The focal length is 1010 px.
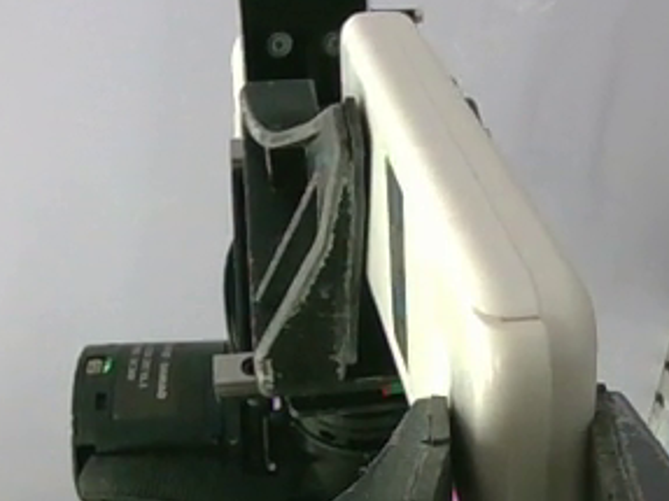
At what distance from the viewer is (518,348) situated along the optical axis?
11.8cm

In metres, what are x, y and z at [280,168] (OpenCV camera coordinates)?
(-0.012, -0.021, 0.272)

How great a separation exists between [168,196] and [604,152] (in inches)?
11.67

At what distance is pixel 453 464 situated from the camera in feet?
0.390

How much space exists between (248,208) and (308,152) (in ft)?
0.131

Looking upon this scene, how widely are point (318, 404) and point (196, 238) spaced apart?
1.505 ft

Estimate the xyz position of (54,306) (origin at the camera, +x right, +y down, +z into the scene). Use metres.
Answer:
(-0.180, 0.039, 0.719)

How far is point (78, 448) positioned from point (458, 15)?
41.6 centimetres

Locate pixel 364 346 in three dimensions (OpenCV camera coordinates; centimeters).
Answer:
(0.8, 2.3, 24.6)

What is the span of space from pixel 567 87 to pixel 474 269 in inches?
22.66

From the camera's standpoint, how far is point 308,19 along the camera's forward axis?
33.4cm

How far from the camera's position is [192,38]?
0.654m

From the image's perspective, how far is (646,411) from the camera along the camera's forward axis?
2.566 ft

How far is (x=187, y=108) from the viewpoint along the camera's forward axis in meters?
0.670

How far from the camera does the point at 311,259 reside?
0.712 feet

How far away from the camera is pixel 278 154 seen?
0.270 metres

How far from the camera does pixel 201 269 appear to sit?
714 millimetres

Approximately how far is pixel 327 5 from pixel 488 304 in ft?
0.752
